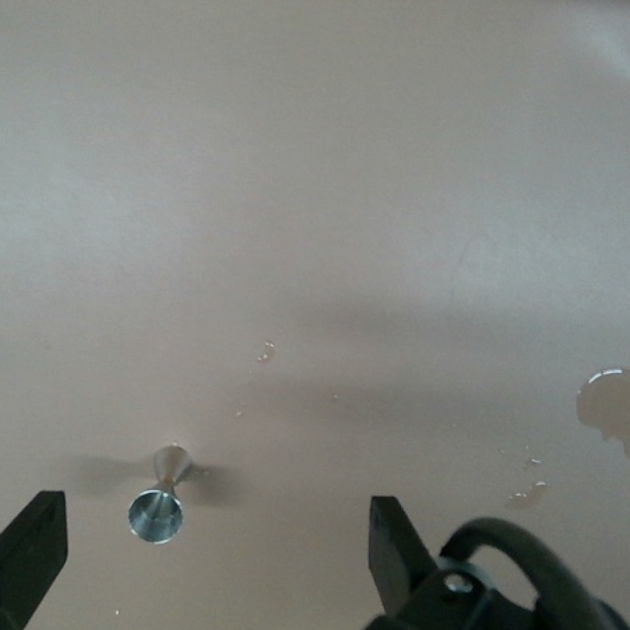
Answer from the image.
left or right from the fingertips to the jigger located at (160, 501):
Left
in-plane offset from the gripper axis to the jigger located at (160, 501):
Left by 7.1 cm and down by 12.1 cm
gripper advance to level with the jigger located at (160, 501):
28.8 cm
